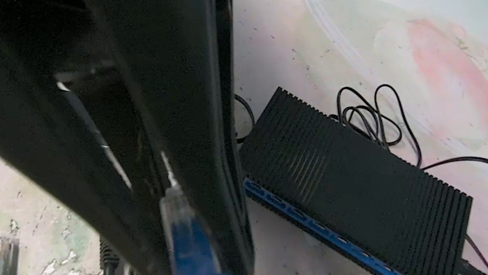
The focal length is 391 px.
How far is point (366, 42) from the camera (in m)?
0.383
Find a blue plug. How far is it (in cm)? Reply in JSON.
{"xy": [185, 242], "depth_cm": 9.0}
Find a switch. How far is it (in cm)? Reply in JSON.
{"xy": [353, 181], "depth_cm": 24.3}
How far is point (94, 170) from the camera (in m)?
0.075
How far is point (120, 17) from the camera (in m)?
0.060
